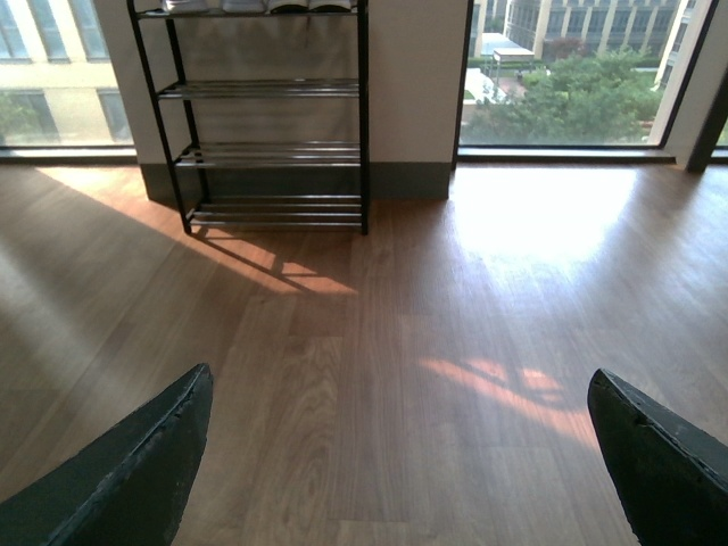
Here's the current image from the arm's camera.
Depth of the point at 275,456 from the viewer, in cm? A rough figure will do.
The depth is 67 cm.
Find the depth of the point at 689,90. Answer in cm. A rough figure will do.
It's 152 cm away.
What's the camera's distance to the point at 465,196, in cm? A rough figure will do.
146 cm from the camera.
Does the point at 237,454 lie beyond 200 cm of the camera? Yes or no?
no
